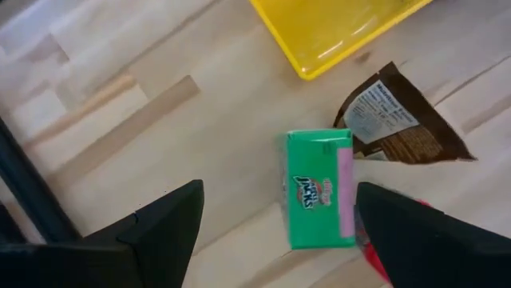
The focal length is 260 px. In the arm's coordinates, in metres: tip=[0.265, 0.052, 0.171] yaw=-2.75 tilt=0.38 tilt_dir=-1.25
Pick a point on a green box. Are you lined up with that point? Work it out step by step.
Green box: pixel (318, 190)
Where the gripper would land: (263, 168)
Offset right in the image: about 0.027 m
Offset up in the image: about -0.006 m
Image right, in the arm's axes = (cos(yaw), sin(yaw)) = (cos(-2.75), sin(-2.75)) = (-0.924, -0.382)
Image up, in the arm's axes = (-sin(yaw), cos(yaw)) = (0.382, -0.924)
Move = offset right * image right + offset up * image up = 0.027 * (-0.924, -0.382) + (-0.006) * (0.382, -0.924) = (-0.027, -0.005) m
Target = tip + move = (0.265, 0.052) + (-0.027, -0.005) = (0.238, 0.047) m
Distance to move = sqrt((-0.027)^2 + (-0.005)^2) = 0.027 m
Lined up (within 0.02 m)? 0.027 >= 0.02, so no
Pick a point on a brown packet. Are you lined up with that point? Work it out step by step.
Brown packet: pixel (399, 120)
Where the gripper would land: (263, 168)
Offset right in the image: about 0.092 m
Offset up in the image: about 0.039 m
Image right, in the arm's axes = (cos(yaw), sin(yaw)) = (cos(-2.75), sin(-2.75)) = (-0.924, -0.382)
Image up, in the arm's axes = (-sin(yaw), cos(yaw)) = (0.382, -0.924)
Move = offset right * image right + offset up * image up = 0.092 * (-0.924, -0.382) + 0.039 * (0.382, -0.924) = (-0.070, -0.071) m
Target = tip + move = (0.265, 0.052) + (-0.070, -0.071) = (0.195, -0.019) m
Distance to move = sqrt((-0.070)^2 + (-0.071)^2) = 0.100 m
Lined up (within 0.02 m)? 0.100 >= 0.02, so no
